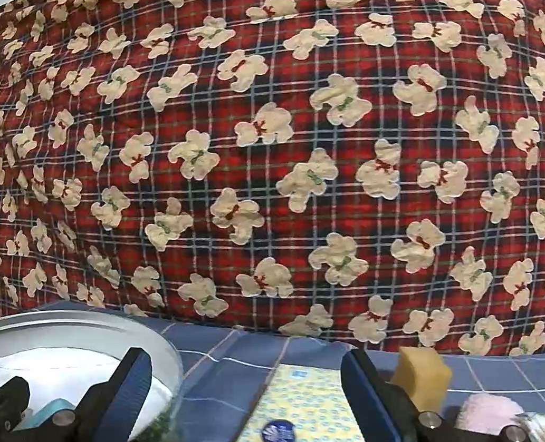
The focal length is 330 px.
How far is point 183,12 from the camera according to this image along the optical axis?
45.3 cm

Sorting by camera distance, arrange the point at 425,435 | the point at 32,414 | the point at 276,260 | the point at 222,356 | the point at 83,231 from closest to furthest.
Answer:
the point at 425,435, the point at 32,414, the point at 222,356, the point at 276,260, the point at 83,231

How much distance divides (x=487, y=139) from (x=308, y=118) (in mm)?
256

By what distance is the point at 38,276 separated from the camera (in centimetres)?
57.0

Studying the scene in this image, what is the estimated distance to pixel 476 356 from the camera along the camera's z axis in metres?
0.388

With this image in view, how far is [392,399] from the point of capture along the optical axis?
79mm

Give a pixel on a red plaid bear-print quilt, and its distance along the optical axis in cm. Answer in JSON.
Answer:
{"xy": [294, 141], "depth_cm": 41.1}

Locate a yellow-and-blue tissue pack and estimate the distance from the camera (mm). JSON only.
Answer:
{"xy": [304, 432], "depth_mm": 174}

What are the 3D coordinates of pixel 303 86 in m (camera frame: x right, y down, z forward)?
(0.043, -0.180, 0.404)

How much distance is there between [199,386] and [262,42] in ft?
1.508

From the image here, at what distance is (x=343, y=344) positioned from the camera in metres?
0.428

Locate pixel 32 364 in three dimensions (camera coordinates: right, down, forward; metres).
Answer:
(-0.275, 0.156, 0.270)

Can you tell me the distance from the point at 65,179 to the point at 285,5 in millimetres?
467

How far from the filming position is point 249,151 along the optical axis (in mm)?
421

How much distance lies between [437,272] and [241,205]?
28.6 centimetres

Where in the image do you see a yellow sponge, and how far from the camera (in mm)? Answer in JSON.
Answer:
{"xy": [422, 373], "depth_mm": 253}

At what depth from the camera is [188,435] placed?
8.73 inches

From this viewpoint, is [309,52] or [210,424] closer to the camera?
[210,424]

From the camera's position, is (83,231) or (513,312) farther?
(83,231)

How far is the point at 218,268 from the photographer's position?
0.449 meters

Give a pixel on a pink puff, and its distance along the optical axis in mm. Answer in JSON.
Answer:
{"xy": [489, 413], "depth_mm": 206}
